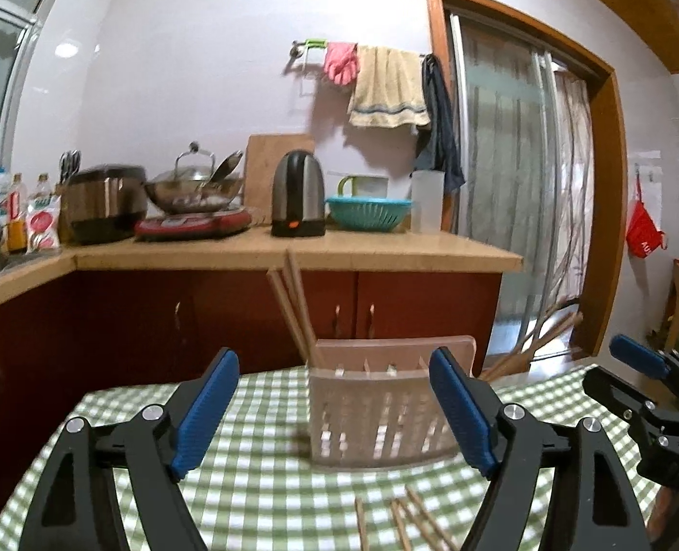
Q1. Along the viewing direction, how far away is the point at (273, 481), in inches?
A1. 11

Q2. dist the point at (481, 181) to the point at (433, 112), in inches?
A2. 24

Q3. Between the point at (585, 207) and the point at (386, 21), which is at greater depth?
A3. point at (585, 207)

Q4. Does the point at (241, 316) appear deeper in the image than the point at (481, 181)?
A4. no

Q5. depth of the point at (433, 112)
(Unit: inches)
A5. 39

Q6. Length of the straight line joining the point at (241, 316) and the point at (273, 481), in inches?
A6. 16

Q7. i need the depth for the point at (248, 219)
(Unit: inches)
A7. 36

